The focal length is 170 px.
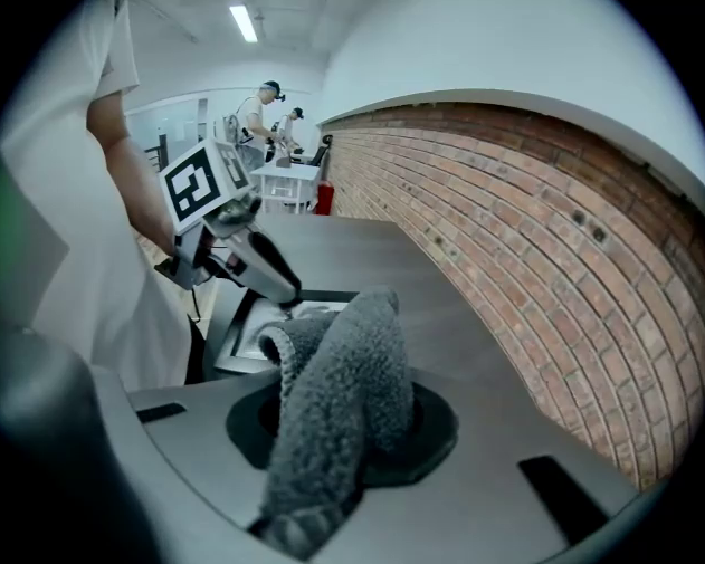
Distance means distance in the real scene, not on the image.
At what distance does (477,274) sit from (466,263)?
6.4 centimetres

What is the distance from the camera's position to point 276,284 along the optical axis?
0.583 ft

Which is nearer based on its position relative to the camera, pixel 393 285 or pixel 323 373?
pixel 323 373

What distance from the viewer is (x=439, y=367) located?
1.182 ft

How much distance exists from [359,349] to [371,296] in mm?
36

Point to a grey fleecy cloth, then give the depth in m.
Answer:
[350, 333], 0.079 m

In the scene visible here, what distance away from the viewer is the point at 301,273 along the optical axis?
0.493m

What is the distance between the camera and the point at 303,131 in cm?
275.1

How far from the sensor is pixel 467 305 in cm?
55.7

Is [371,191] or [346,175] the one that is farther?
[346,175]

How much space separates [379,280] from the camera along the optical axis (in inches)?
21.48

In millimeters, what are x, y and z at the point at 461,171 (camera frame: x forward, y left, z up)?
(541, -446, 448)

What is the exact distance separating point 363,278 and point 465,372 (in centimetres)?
39.6

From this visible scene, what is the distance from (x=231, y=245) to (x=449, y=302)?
62.2 cm

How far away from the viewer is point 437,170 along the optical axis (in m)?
0.652

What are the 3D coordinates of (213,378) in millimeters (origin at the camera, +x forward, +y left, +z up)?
(238, 259, -181)

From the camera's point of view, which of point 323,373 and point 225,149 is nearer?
point 323,373

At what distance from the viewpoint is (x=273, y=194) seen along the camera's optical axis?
1.470 m
